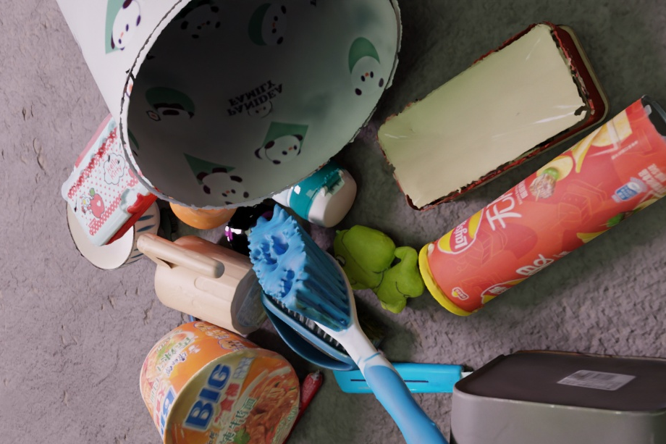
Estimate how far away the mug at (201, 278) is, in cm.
69.7
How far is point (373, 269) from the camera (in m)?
0.62
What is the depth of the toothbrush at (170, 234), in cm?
79.4
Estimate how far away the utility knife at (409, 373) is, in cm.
64.6
